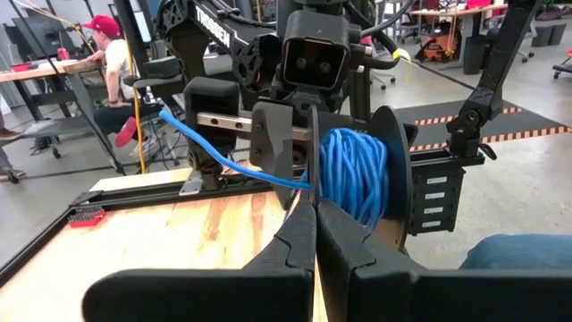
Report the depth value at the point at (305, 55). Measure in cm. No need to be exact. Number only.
21
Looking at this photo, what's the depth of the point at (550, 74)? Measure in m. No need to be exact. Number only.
3.28
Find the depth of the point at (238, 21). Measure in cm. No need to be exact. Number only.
41
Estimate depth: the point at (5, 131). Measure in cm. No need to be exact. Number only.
287
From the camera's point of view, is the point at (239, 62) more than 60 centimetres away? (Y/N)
N.
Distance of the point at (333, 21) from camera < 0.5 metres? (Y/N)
Y.
